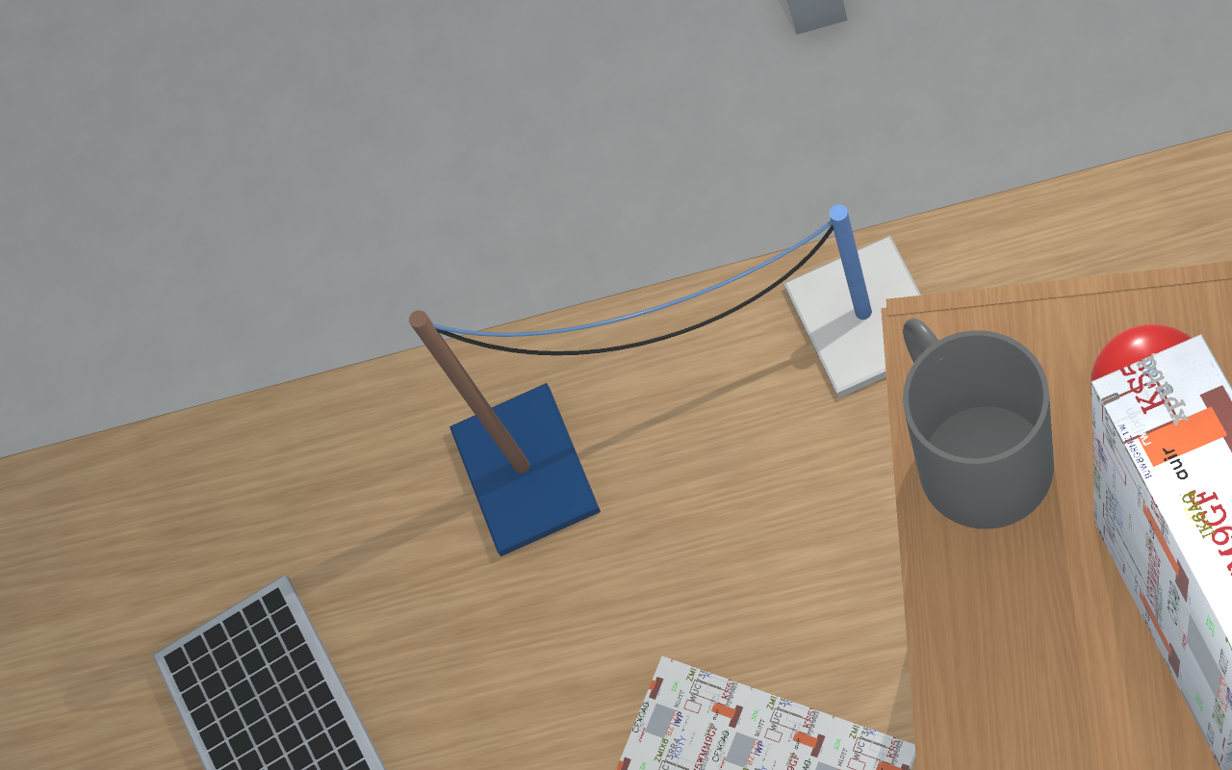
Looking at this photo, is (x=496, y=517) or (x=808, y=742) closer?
(x=808, y=742)

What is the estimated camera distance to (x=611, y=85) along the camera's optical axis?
8.617 feet

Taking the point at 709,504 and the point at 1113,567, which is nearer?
the point at 1113,567

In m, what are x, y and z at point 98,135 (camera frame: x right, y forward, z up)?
(-0.679, 2.765, 0.328)

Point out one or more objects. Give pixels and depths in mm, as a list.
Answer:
- mug [978,419]: 1239 mm

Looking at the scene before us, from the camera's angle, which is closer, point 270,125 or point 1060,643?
point 1060,643

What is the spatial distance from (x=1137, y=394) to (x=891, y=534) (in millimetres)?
685

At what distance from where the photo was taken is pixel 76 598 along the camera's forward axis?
71.47 inches

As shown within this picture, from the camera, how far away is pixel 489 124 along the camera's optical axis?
2.642 meters

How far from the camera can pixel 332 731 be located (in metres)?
1.700

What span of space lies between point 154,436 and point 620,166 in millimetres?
884

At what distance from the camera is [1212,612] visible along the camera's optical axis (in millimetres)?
965

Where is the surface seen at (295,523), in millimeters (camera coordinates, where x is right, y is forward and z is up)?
(-273, 1799, -118)

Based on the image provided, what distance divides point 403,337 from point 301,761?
3.041 ft

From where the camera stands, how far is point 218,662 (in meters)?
1.744

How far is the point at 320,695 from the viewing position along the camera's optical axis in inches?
67.47

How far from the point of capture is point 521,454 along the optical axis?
173.2 cm

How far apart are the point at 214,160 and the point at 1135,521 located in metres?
1.856
